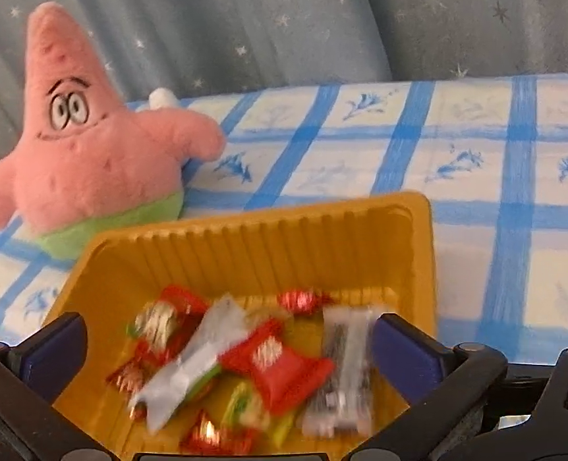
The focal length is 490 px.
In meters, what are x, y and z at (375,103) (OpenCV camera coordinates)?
(0.105, -0.142, 0.538)

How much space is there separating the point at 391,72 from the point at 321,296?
364mm

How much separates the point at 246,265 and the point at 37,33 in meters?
0.274

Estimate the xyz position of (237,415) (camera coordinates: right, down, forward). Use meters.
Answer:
(-0.027, 0.118, 0.298)

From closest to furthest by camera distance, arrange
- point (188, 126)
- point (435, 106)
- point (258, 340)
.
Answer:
point (258, 340)
point (188, 126)
point (435, 106)

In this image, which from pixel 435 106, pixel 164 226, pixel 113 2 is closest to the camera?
pixel 164 226

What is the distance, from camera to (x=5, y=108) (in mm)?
1073

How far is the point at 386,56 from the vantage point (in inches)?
22.43

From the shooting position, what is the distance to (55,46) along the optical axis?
1.249 ft

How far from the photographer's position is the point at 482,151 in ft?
1.381

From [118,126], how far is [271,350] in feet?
0.804

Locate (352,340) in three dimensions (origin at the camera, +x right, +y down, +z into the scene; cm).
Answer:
(4.3, 6.8, 29.9)

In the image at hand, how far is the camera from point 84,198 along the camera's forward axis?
0.393m

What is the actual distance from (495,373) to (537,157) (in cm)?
36.8

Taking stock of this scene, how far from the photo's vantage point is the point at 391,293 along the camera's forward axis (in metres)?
0.342

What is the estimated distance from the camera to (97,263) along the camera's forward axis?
38.5cm

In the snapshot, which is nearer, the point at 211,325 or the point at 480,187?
the point at 211,325

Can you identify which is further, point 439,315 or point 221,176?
point 221,176

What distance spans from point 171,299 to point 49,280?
0.208m

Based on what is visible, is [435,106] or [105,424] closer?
[105,424]

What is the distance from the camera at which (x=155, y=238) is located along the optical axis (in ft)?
1.240

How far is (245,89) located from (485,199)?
0.512 metres

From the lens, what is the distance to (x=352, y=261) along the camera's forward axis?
341mm
